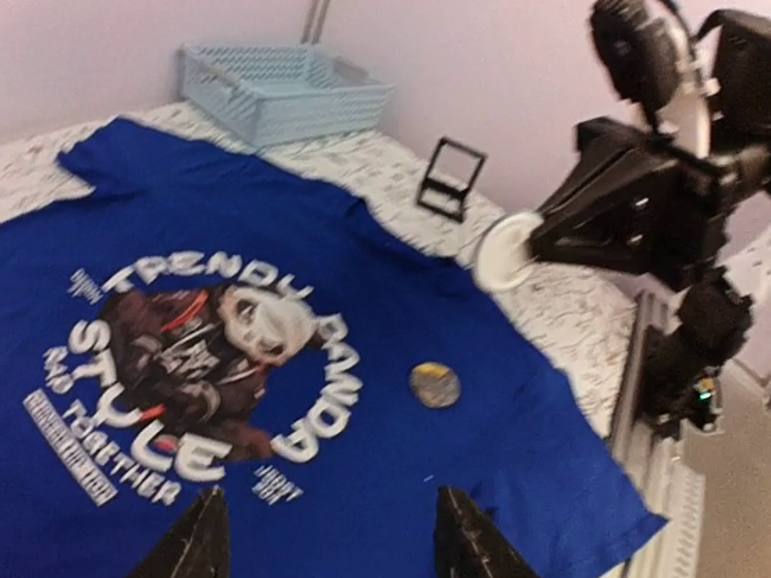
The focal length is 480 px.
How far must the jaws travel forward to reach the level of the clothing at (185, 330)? Estimated 9.3in.
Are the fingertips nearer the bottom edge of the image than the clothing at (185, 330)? Yes.
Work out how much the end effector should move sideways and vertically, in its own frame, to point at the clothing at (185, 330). You'd move 4.5in to the left and 4.2in down.
